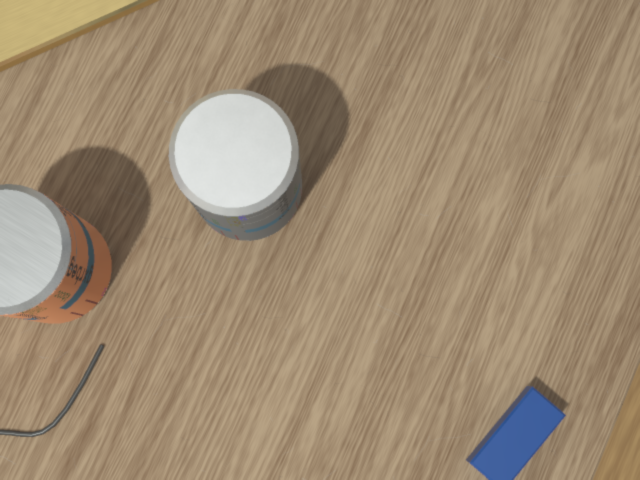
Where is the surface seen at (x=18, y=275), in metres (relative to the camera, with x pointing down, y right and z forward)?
(0.020, -0.167, 0.508)

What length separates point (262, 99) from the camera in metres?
0.524

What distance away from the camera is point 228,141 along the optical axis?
51.9 centimetres

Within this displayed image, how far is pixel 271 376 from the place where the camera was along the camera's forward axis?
2.000 ft

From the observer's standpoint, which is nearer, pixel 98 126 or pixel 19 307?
pixel 19 307

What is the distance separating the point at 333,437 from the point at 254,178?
0.630 ft

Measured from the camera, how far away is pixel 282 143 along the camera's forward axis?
1.702 feet

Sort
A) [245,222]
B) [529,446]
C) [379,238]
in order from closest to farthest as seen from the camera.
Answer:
[245,222]
[529,446]
[379,238]

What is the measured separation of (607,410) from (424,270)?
151 millimetres

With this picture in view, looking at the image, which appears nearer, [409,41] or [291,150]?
[291,150]

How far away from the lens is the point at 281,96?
2.087ft

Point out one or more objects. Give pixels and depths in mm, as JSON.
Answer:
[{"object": "block", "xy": [516, 436], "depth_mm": 585}]

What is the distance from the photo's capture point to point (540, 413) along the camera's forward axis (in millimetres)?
587

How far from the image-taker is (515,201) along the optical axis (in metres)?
0.626

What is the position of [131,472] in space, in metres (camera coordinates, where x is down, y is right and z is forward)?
(0.152, -0.123, 0.601)

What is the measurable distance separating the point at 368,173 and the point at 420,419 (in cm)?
16.9

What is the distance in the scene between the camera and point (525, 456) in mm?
583

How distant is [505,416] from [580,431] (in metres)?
0.054
